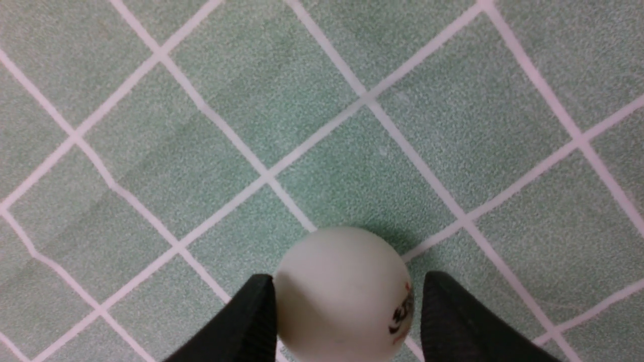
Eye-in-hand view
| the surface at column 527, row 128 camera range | 132 millimetres. |
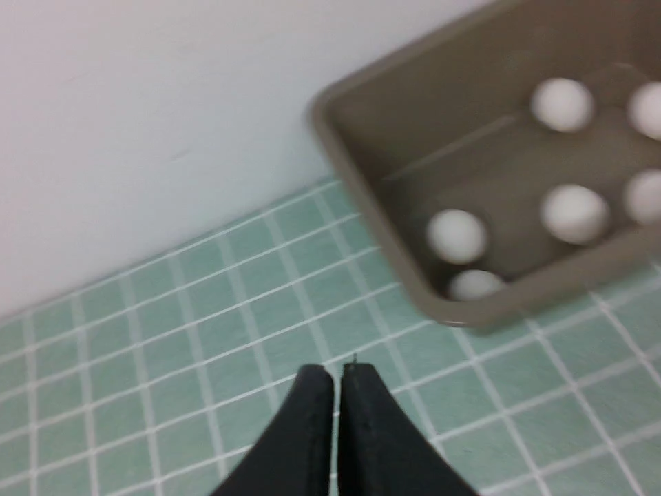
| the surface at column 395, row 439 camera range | 87 millimetres. |
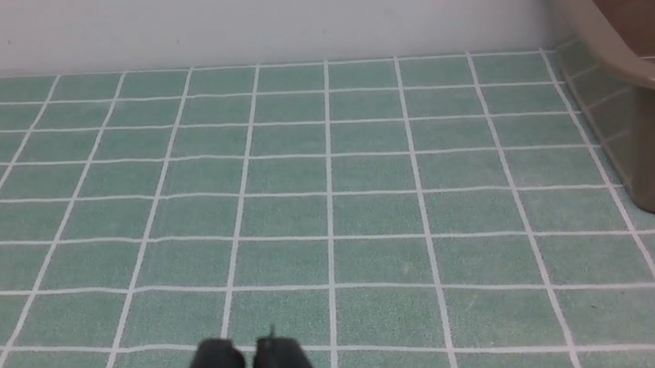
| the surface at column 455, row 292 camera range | 380 millimetres. |
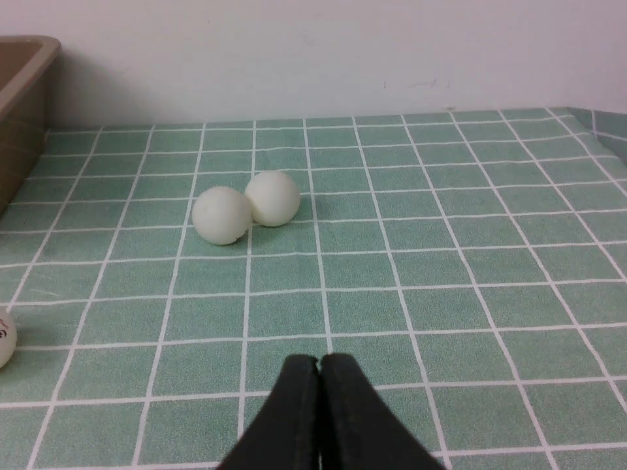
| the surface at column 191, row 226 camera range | 432 millimetres. |
